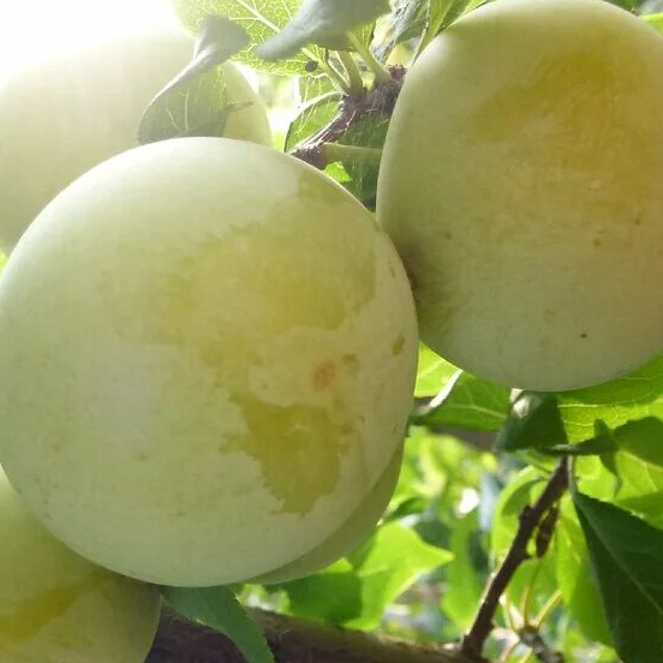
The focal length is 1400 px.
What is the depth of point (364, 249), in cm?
15.1
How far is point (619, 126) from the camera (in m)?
0.153
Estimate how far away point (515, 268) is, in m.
0.155
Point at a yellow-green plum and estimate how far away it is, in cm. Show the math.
Location: (198, 359)
Edge pixels: (102, 562), (293, 160)
Apparent size = sqrt((293 - 102)**2 + (562 - 160)**2) = 445 px
Actual size ~ 4.7 cm
Depth = focal length * actual size / apparent size = 1400 * 4.7 / 445 = 14.8 cm
